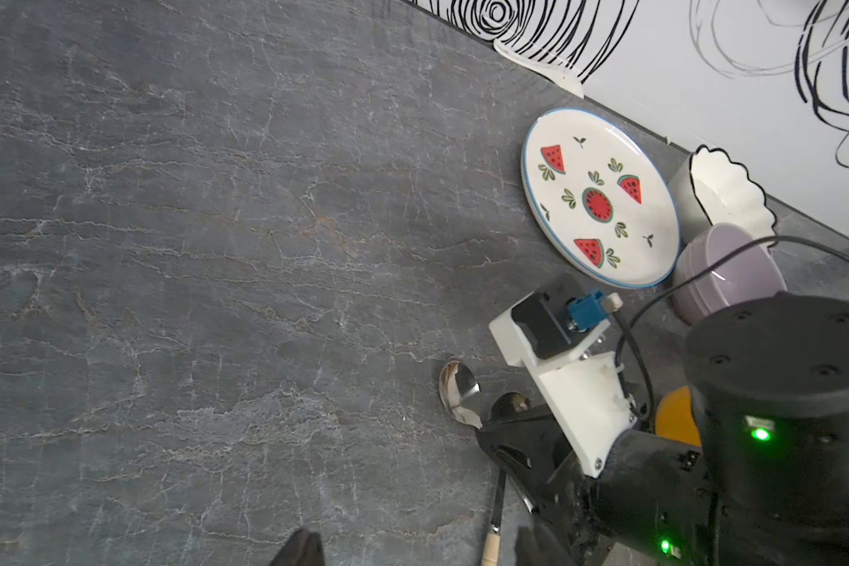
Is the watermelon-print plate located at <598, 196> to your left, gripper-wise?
No.
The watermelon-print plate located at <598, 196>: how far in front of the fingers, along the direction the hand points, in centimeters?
I'd say 39.5 centimeters.
